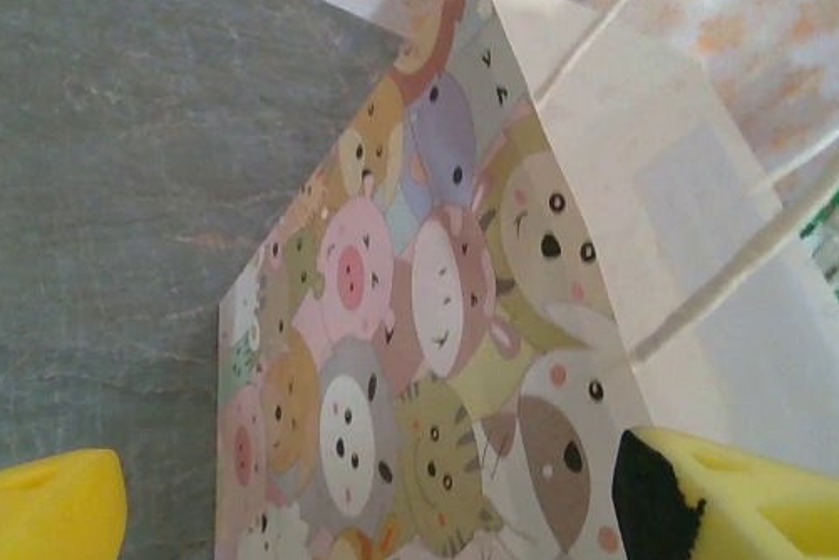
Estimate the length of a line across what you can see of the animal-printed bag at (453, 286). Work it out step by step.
True size ≈ 28.0 cm
Opposite edges: (233, 286), (826, 286)
Apparent size = 826 - 233 = 593 px
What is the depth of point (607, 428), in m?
0.145
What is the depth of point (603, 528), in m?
0.141
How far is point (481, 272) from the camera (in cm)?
19.3
